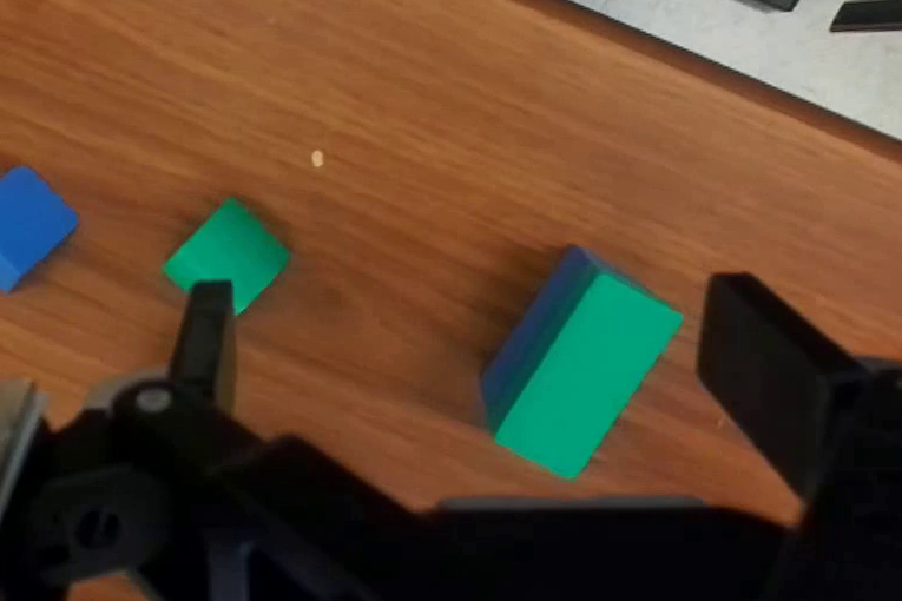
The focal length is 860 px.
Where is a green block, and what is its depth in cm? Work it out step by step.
Pixel: (587, 375)
Opposite edges: (511, 452), (629, 280)
Apparent size = sqrt((629 - 511)**2 + (452 - 280)**2) = 209 px
True size ~ 6.6 cm
Distance = focal length * true size / apparent size = 860 * 6.6 / 209 = 27.2 cm
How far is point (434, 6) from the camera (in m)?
0.291
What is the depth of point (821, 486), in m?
0.090
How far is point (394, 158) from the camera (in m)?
0.302
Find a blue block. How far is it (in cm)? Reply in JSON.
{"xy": [527, 332], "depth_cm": 29.5}
